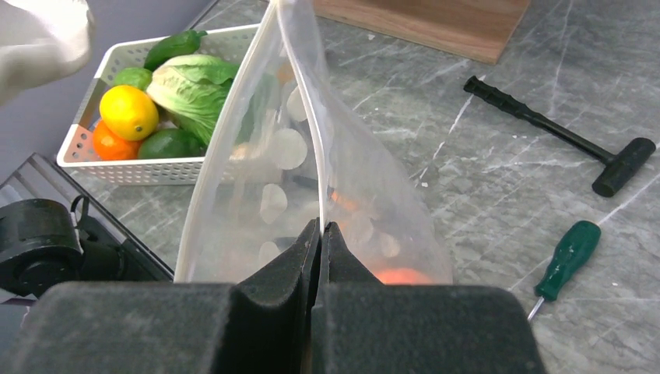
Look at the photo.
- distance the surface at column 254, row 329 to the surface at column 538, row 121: 0.435 m
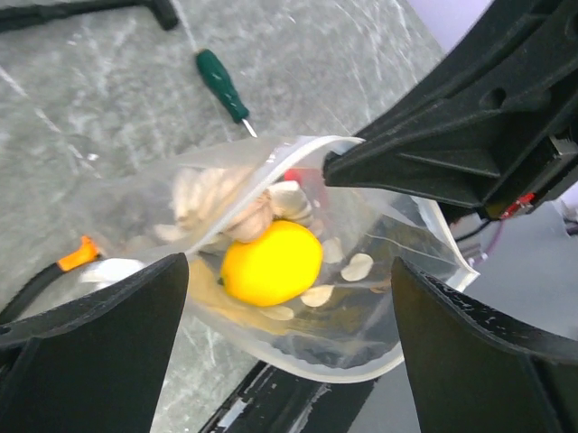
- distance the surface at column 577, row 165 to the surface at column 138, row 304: 0.170 m
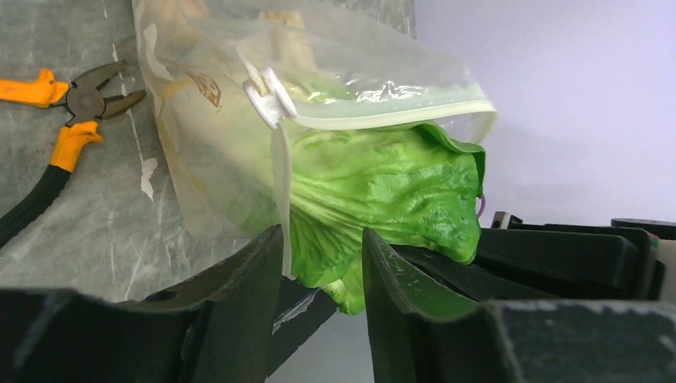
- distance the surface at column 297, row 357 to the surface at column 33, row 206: 0.322 m
